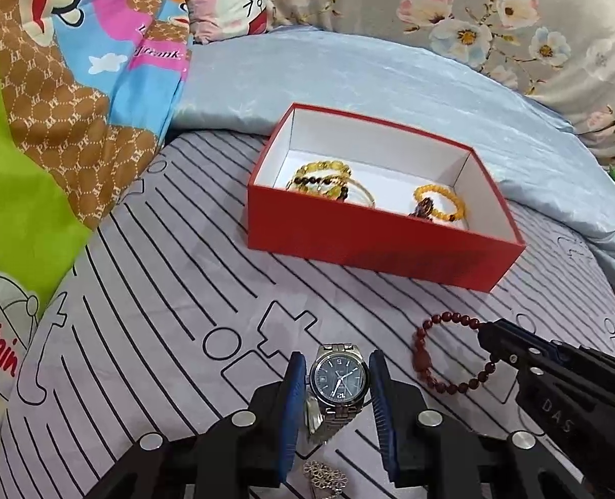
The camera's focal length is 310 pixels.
**Question:** How far does the watch near (336,385) lie from the point of view of this shot?
[A] 5.5cm
[B] 44.3cm
[C] 11.0cm
[D] 22.1cm
**Answer:** [C]

**Question:** How much is the distance from the red box near (376,246) to the point at (219,105)?
[A] 55.1cm
[B] 29.4cm
[C] 15.7cm
[D] 103.2cm
**Answer:** [B]

**Question:** The red box near (376,246) or the point at (167,104): which one is nearer the camera?
[A] the point at (167,104)
[B] the red box near (376,246)
**Answer:** [B]

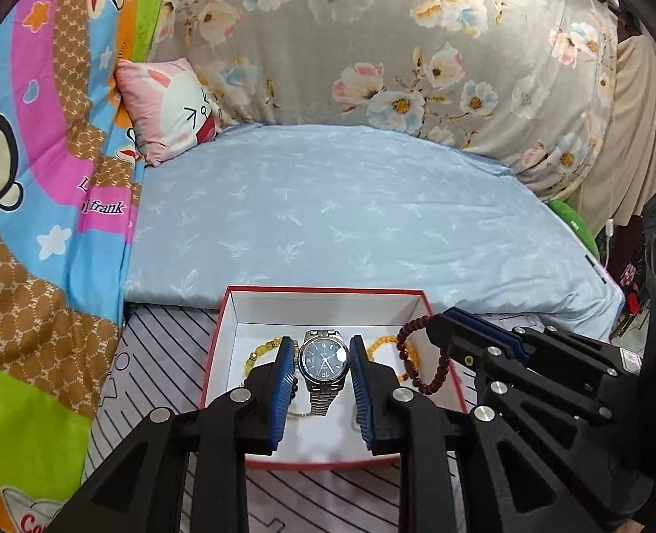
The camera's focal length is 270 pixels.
**Question:** How far does the point at (181,93) lie from the point of view of this shot?
[A] 41.4cm
[B] 86.9cm
[C] 60.0cm
[D] 125.8cm
**Answer:** [C]

**Question:** How much is the distance from the point at (361,203) to the red box near (320,291)?
[A] 16.0cm
[B] 8.9cm
[C] 51.1cm
[D] 28.6cm
**Answer:** [D]

**Question:** The red box near (320,291) or the point at (195,261): which one is nearer the camera?
[A] the red box near (320,291)
[B] the point at (195,261)
**Answer:** [A]

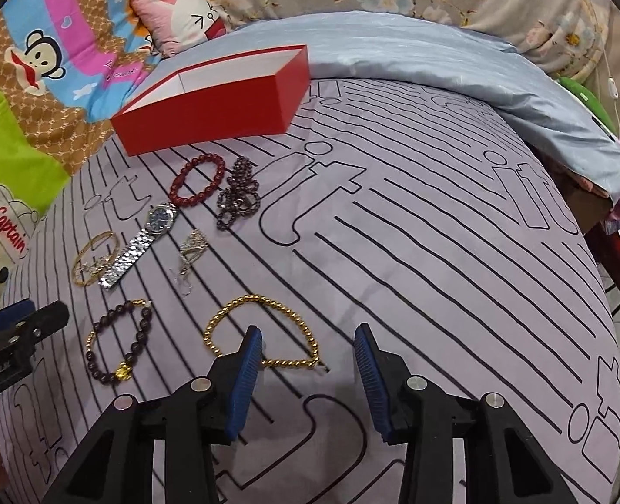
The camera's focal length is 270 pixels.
**Question:** How far does the point at (357,340) lie from the point of view of this shot?
[A] 20.0cm
[B] 11.4cm
[C] 6.5cm
[D] 35.0cm
**Answer:** [B]

**Question:** How much is the distance from the striped bed near (415,256) to the point at (175,319)?
[A] 8.6cm
[B] 15.2cm
**Answer:** [B]

**Question:** The point at (184,407) or the striped bed near (415,256): which one is nearer the camera?
[A] the striped bed near (415,256)
[B] the point at (184,407)
**Answer:** [B]

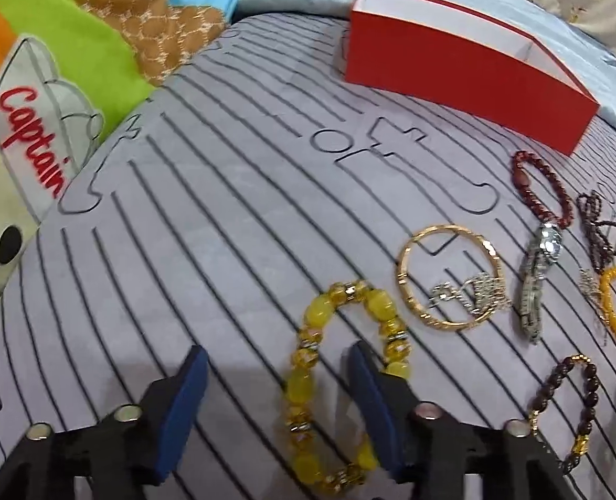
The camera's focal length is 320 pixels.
**Question:** How far does the grey striped cloth near (223,219) lie from the point of view of this shot?
[A] 1.6cm
[B] 7.3cm
[C] 3.5cm
[D] 15.6cm
**Answer:** [D]

**Question:** How much is the distance from the point at (208,269) to the point at (412,454)?
[A] 11.3cm
[B] 7.1cm
**Answer:** [A]

**Question:** The point at (208,269) or the point at (412,454): which one is nearer the camera?
[A] the point at (208,269)
[B] the point at (412,454)
**Answer:** [B]

